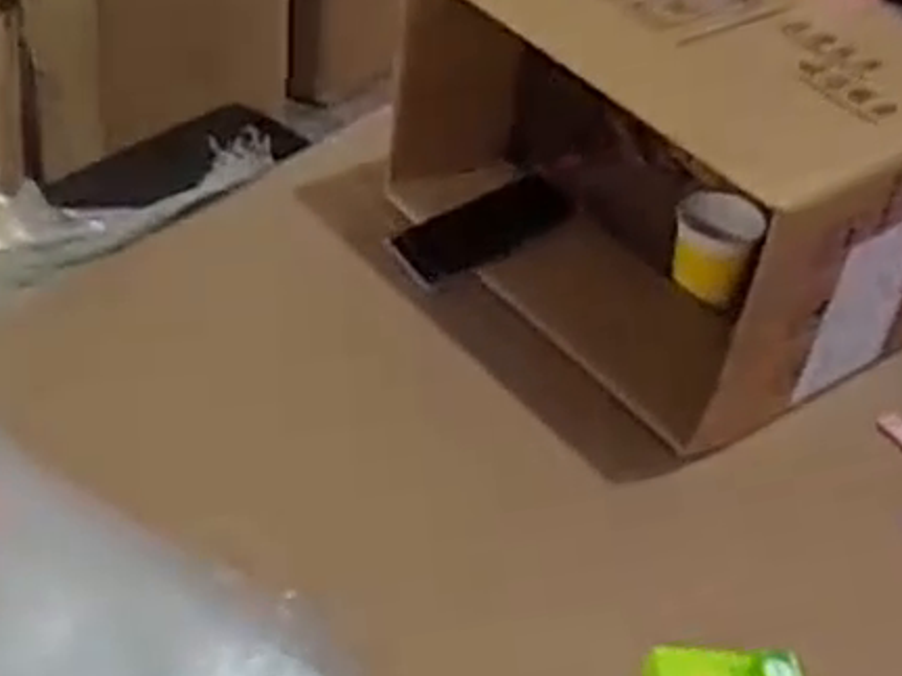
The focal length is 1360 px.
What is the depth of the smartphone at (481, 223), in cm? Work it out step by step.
Edge pixels: (403, 264), (565, 192)
True size across the line of sight ≈ 15.4 cm
Size in the image = √((565 − 403)² + (264 − 192)²) = 177 px
Distance from the camera = focal length × true size ÷ size in the image = 1360 × 15.4 ÷ 177 = 118.3 cm
